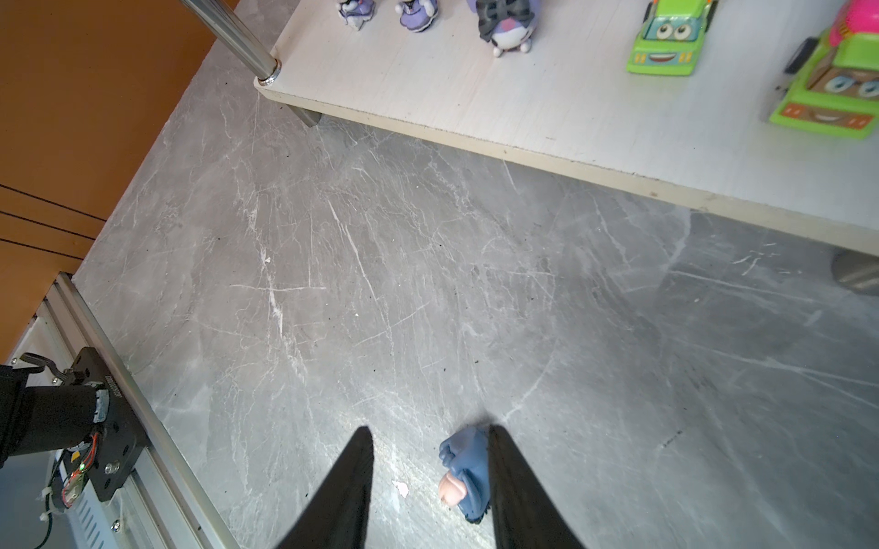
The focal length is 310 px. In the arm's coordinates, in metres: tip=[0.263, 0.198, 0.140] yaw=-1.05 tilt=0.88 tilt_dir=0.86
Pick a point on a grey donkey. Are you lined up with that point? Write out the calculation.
Grey donkey: pixel (463, 470)
Where the gripper would land if it went straight down: (504, 413)
Error right in the image ≈ -0.021 m
Error up in the image ≈ -0.028 m
Image right, in the arm's axes = (cos(yaw), sin(yaw)) = (cos(-1.05), sin(-1.05)) = (0.498, -0.867)
Image up, in the arm's axes = (-sin(yaw), cos(yaw)) = (0.867, 0.498)
Move = error right × image right + error up × image up = -0.021 × (0.498, -0.867) + (-0.028) × (0.867, 0.498) = (-0.035, 0.004) m
Target = tip + move = (0.263, 0.198) + (-0.035, 0.004) = (0.228, 0.202) m
Length of the move = √((-0.035)² + 0.004²) = 0.035 m
Lined up (within 0.02 m)? 0.035 ≥ 0.02, so no
